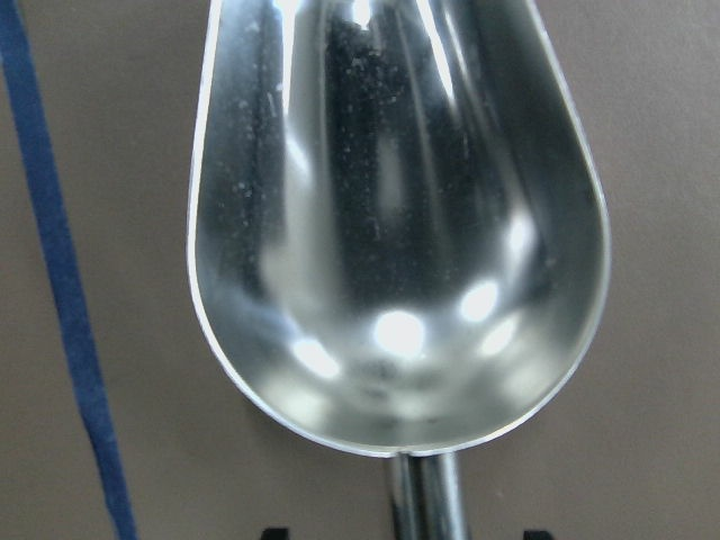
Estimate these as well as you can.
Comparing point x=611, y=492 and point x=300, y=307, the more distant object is point x=611, y=492.
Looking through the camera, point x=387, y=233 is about 15.3cm away.
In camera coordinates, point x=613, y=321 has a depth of 16.6cm.
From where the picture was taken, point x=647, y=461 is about 16.9cm away.
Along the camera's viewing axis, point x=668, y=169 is 16.3cm out.
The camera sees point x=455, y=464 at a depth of 16.6cm.
